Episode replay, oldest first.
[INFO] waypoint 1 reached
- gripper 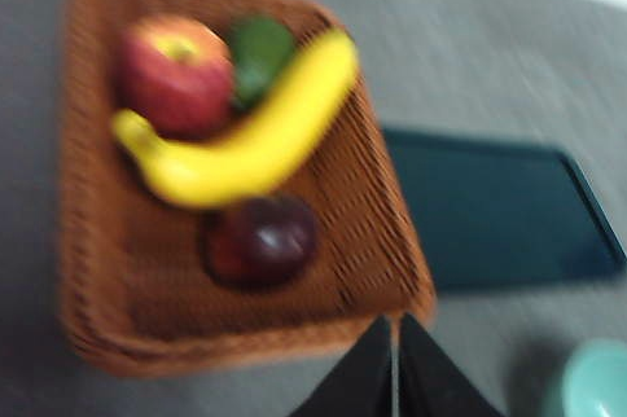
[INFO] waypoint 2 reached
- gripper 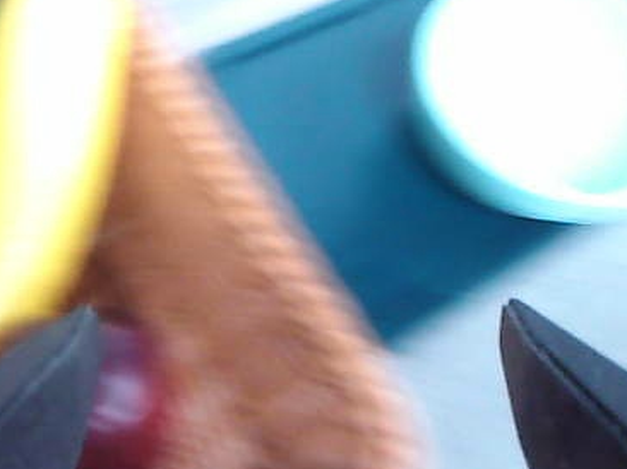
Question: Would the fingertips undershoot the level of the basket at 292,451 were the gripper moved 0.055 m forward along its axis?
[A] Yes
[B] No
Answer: A

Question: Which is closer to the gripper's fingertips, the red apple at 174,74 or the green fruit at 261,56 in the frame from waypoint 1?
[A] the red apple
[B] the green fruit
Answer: A

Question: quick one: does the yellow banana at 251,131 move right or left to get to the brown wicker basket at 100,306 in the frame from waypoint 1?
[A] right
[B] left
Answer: B

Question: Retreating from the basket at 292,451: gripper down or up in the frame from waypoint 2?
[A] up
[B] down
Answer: A

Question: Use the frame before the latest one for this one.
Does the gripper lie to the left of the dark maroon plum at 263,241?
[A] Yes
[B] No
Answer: B

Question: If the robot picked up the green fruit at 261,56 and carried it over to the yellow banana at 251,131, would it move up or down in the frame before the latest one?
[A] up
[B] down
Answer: B

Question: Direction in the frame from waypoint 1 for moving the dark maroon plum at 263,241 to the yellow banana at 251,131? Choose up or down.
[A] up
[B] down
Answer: A

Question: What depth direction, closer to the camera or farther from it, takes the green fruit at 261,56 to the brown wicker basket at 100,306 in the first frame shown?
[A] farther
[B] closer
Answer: B

